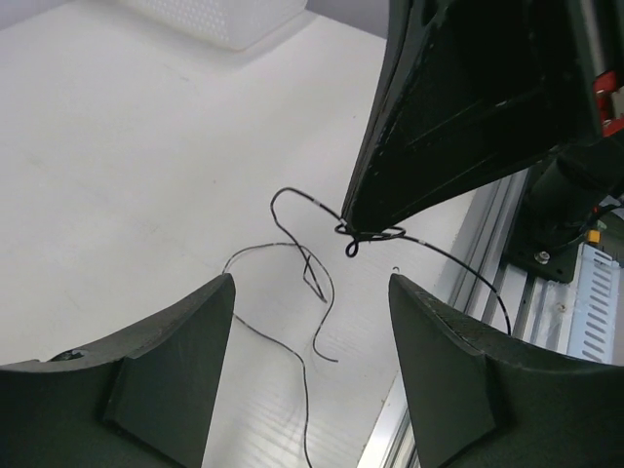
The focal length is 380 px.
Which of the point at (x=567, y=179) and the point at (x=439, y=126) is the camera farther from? point at (x=567, y=179)
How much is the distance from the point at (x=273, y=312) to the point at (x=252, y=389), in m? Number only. 0.068
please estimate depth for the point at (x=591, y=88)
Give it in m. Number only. 0.114
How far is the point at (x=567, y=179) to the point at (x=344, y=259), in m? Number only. 0.239
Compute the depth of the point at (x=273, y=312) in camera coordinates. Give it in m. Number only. 0.340
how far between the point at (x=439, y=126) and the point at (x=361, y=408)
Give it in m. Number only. 0.243
